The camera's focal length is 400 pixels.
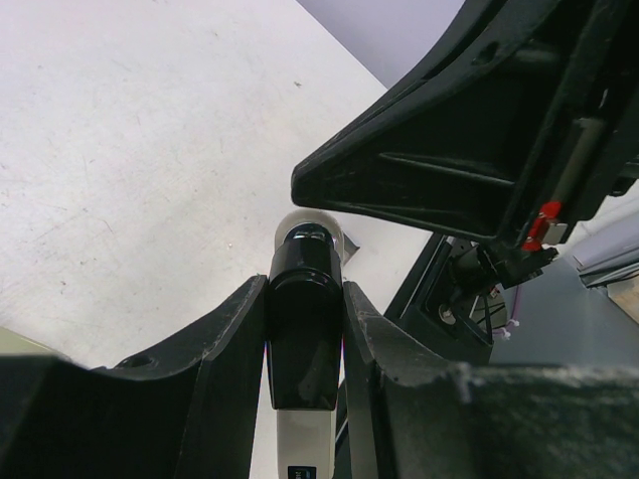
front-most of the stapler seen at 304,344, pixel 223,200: stapler seen at 304,344
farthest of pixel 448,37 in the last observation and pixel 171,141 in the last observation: pixel 171,141 in the last observation
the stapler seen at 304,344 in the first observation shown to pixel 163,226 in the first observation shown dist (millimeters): 368
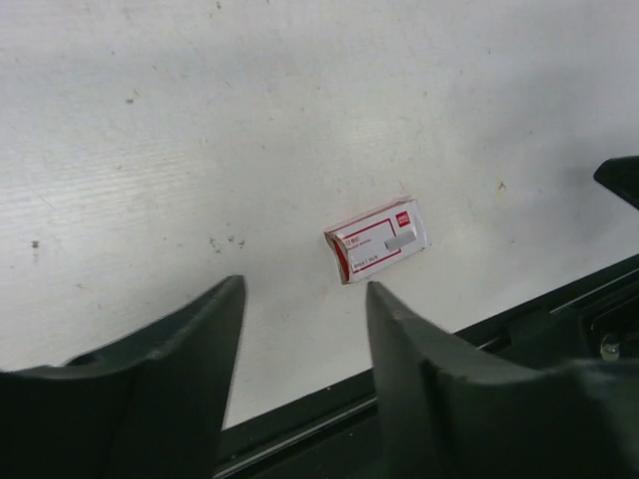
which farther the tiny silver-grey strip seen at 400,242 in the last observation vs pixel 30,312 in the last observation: tiny silver-grey strip seen at 400,242 in the last observation
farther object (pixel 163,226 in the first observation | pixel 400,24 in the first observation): pixel 400,24 in the first observation
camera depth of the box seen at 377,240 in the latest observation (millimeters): 282
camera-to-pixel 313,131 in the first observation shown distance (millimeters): 596
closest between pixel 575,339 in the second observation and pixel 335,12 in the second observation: pixel 335,12 in the second observation
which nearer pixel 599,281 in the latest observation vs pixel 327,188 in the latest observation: pixel 327,188 in the latest observation
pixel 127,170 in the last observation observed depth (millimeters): 232
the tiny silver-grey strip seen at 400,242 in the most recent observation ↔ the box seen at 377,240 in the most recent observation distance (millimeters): 18
